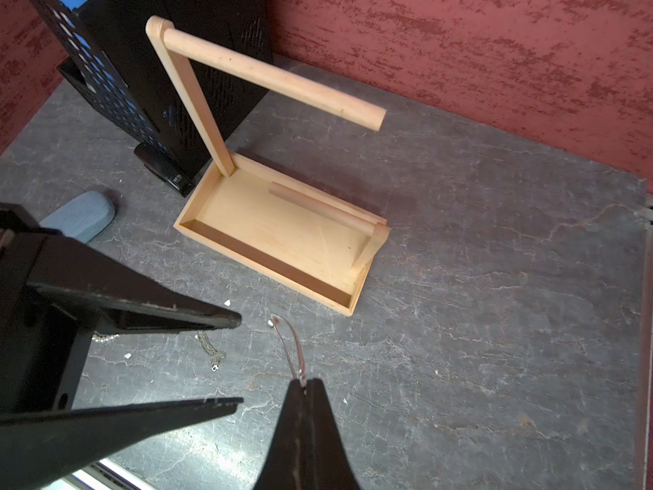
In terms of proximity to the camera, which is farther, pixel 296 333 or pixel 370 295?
pixel 370 295

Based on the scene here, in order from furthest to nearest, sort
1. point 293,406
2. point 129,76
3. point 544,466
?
point 544,466
point 129,76
point 293,406

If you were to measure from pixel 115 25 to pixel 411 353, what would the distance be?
0.508 metres

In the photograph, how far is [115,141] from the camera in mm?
482

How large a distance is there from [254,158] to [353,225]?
273 millimetres

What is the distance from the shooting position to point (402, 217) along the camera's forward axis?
484 millimetres

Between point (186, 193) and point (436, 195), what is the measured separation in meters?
0.439

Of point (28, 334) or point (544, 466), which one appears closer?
point (28, 334)

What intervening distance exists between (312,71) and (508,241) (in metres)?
0.475

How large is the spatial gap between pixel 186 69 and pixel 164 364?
368 mm

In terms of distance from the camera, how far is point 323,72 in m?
0.563

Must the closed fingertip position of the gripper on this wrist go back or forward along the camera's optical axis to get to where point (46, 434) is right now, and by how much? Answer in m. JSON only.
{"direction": "back", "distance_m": 0.020}

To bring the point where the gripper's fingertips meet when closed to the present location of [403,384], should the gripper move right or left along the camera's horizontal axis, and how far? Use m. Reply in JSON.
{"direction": "right", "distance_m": 0.117}

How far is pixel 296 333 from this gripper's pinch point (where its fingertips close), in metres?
0.332

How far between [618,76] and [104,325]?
2.131 feet

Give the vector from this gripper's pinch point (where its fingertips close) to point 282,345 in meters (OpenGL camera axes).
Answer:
(-0.061, -0.091, -0.316)

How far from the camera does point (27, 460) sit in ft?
0.237

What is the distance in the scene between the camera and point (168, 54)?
25.9 centimetres

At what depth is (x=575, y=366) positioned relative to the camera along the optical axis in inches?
17.25

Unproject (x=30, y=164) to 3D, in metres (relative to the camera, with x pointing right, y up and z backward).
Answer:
(-0.543, 0.137, -0.457)

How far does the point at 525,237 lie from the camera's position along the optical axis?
490 mm

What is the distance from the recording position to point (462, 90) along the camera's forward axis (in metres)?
0.515

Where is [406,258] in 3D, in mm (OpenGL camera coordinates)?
(129, -20, -464)

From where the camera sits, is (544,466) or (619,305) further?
(619,305)

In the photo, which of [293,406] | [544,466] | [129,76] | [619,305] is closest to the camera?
[293,406]

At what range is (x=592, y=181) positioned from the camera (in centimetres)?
53.0

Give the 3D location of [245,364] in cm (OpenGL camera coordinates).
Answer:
(-12.2, -16.3, -39.9)
